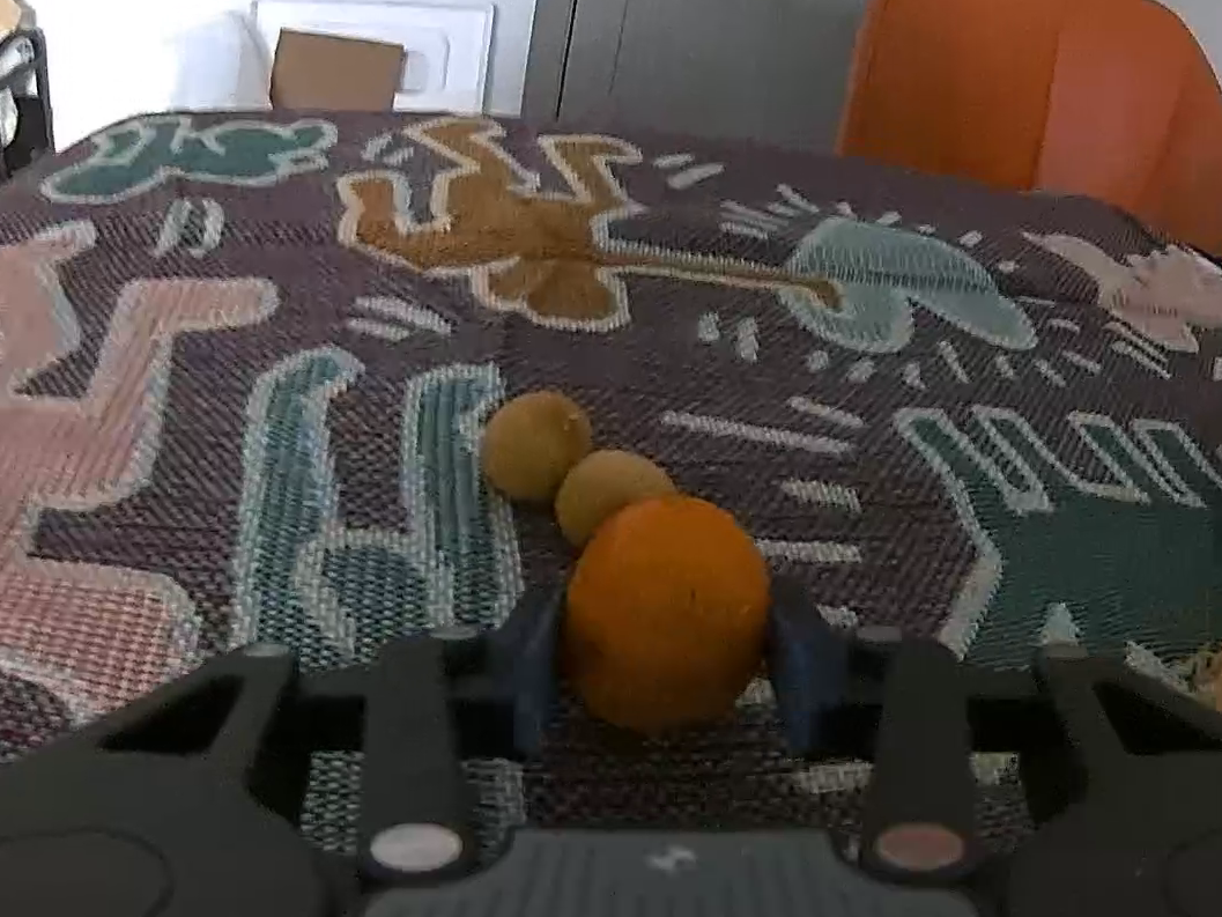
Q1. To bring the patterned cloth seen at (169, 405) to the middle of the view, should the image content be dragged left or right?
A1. right

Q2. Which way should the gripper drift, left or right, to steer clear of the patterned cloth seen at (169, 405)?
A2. right

